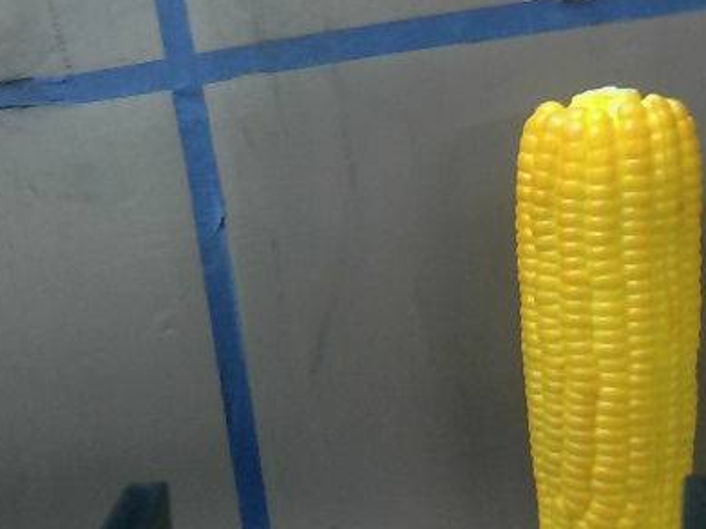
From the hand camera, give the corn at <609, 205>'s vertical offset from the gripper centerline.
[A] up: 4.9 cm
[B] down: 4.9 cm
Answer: [A] up: 4.9 cm
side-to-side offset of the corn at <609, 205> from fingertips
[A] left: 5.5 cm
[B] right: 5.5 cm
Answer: [B] right: 5.5 cm
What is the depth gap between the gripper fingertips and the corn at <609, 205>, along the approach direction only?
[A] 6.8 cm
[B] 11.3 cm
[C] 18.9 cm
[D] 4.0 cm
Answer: [A] 6.8 cm
